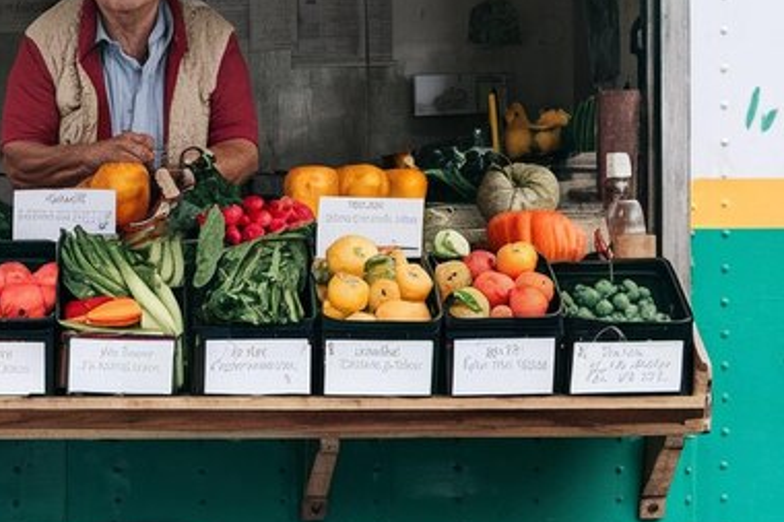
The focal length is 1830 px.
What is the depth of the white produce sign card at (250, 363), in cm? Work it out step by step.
Edge pixels: (202, 366), (312, 366)
True size: about 25.5 cm
Size in the image = 312 - 202 = 110 px
Depth = focal length * true size / size in the image = 1830 * 25.5 / 110 = 424.2 cm
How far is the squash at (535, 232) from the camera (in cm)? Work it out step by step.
Edge pixels: (486, 232), (589, 240)
True size: about 27.1 cm
Size in the image = sqrt((589 - 486)^2 + (240 - 232)^2) = 103 px
Depth = focal length * true size / size in the image = 1830 * 27.1 / 103 = 481.5 cm
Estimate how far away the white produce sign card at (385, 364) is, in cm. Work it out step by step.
Edge pixels: (323, 367), (433, 367)
True size: about 25.9 cm
Size in the image = 433 - 323 = 110 px
Depth = focal length * true size / size in the image = 1830 * 25.9 / 110 = 430.9 cm
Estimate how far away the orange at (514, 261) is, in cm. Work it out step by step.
Edge pixels: (494, 260), (538, 260)
True size: about 10.8 cm
Size in the image = 538 - 494 = 44 px
Depth = focal length * true size / size in the image = 1830 * 10.8 / 44 = 449.2 cm
